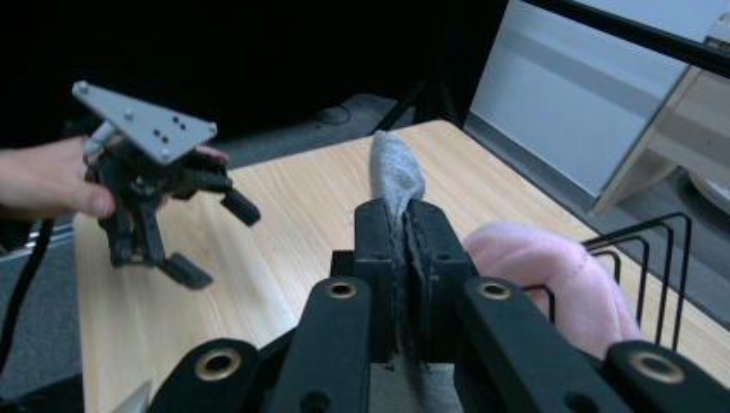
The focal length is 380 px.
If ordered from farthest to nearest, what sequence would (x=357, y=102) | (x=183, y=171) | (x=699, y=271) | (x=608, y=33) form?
(x=357, y=102) > (x=699, y=271) > (x=608, y=33) > (x=183, y=171)

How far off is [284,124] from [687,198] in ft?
5.79

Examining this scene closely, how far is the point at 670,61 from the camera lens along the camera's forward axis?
3.647 feet

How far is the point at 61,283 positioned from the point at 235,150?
73.2 cm

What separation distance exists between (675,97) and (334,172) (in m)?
1.19

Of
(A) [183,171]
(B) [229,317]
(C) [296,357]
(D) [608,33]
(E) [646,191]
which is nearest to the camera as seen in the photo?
(C) [296,357]

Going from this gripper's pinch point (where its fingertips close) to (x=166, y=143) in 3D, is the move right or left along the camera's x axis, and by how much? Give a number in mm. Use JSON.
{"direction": "left", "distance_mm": 156}

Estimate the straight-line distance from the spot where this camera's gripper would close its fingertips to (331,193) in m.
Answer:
0.41

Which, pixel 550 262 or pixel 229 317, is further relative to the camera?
pixel 229 317

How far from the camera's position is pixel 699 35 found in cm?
103.3

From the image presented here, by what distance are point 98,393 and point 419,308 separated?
0.35 meters

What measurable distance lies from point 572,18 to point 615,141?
20.24 inches

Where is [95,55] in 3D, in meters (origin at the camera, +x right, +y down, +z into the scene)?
(-0.796, -0.445, 1.099)

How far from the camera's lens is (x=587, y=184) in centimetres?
144.9

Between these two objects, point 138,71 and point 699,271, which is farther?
point 699,271

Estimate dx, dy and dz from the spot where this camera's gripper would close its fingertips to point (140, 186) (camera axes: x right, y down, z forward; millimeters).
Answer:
(-185, -22, 181)

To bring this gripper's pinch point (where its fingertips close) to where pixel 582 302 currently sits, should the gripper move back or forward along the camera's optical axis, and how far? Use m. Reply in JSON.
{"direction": "forward", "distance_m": 0.095}

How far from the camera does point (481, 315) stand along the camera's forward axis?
0.06 meters

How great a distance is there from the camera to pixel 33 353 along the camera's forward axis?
3.127 ft

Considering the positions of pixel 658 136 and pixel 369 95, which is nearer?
pixel 658 136

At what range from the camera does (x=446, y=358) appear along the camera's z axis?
0.08 meters

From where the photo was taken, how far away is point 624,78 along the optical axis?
1.23 m

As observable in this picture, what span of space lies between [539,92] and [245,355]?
1.69m

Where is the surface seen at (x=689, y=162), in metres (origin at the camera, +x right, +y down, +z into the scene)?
(1.026, -0.137, 1.171)

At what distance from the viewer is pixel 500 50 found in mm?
1597

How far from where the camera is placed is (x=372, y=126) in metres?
1.78

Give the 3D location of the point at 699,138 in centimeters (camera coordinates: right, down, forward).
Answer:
(102.1, -20.6, 113.1)
